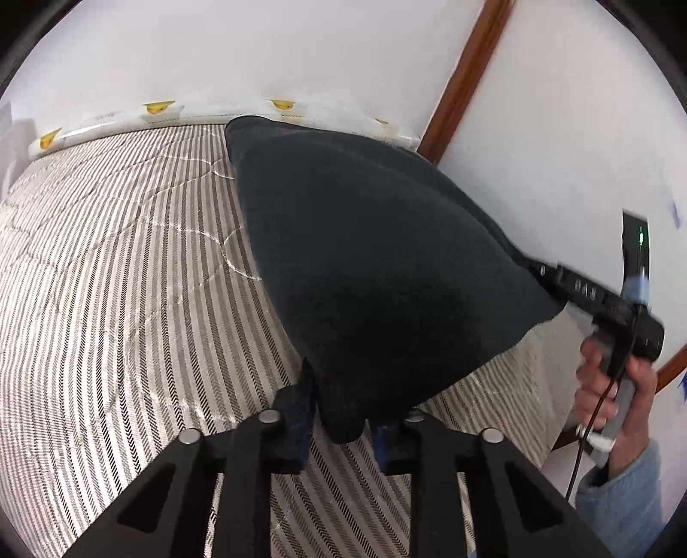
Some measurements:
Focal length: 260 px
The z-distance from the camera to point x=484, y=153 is 51.6 cm.
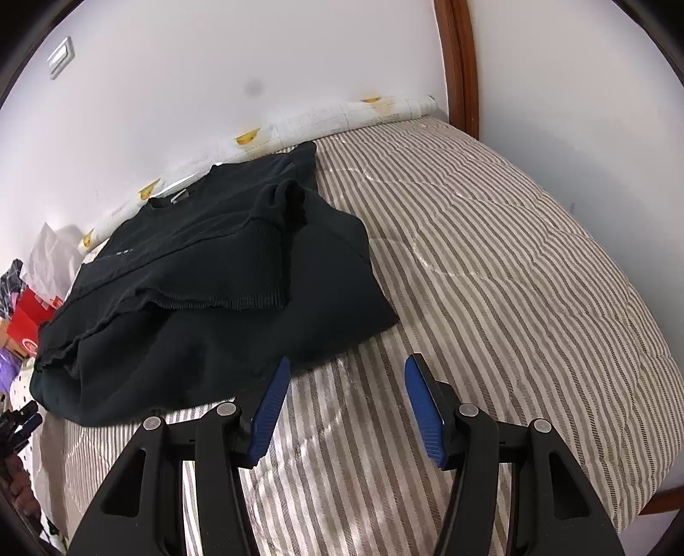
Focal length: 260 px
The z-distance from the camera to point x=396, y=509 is 10.5 cm.
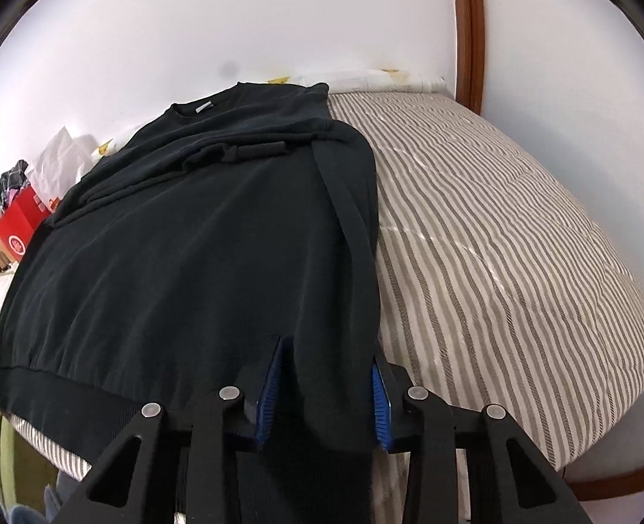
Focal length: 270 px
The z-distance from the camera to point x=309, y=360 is 10.4 cm.
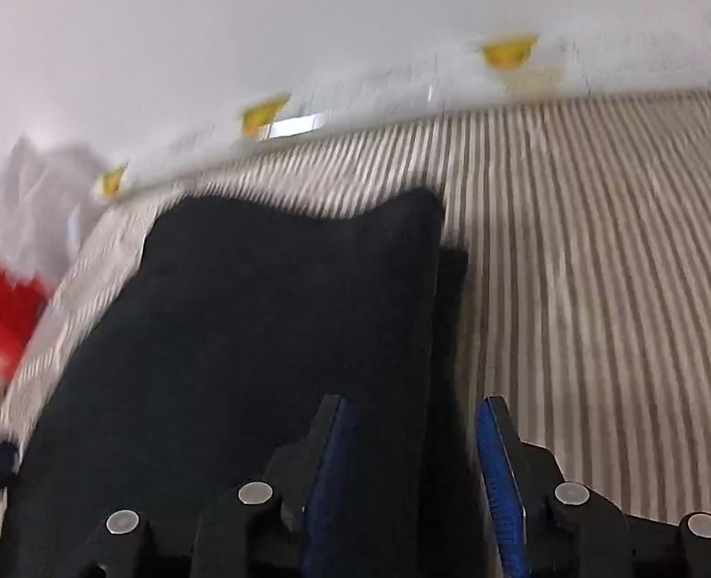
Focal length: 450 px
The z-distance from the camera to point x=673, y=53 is 27.1 cm.
